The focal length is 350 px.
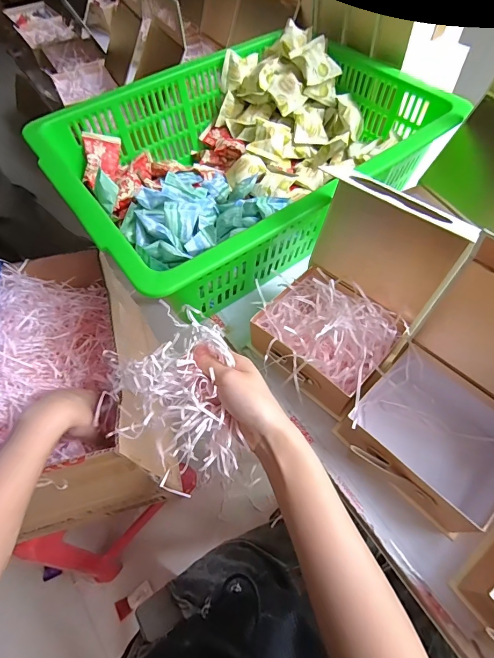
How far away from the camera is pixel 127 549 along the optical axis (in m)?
0.907

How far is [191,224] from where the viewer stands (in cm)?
42.7

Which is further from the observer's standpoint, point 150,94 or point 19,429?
point 150,94

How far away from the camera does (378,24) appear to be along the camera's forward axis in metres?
0.515

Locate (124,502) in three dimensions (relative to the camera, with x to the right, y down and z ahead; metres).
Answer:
(-0.185, 0.263, 0.536)

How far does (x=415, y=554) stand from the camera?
1.044ft

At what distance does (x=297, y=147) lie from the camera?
560 millimetres

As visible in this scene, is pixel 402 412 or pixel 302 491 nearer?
pixel 302 491

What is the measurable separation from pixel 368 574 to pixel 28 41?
113.9cm

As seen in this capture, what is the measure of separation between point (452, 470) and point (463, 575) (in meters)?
0.086

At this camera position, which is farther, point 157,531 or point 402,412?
point 157,531

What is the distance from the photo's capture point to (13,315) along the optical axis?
453mm

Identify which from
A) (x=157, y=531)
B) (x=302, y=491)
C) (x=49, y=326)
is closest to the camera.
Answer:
(x=302, y=491)

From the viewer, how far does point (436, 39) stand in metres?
0.529

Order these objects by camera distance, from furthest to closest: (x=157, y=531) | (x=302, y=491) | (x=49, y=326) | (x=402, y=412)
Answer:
(x=157, y=531) > (x=49, y=326) > (x=402, y=412) > (x=302, y=491)

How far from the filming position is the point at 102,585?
870 millimetres

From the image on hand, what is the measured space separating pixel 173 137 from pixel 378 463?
56.9 centimetres

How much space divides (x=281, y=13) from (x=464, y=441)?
0.755 meters

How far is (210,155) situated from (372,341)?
0.415 meters

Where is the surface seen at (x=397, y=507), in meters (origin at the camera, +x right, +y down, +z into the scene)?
(0.145, 0.172, 0.341)

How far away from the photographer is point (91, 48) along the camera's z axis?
2.535 ft

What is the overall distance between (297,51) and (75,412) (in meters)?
0.614

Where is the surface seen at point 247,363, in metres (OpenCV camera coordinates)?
(0.001, 0.033, 0.341)
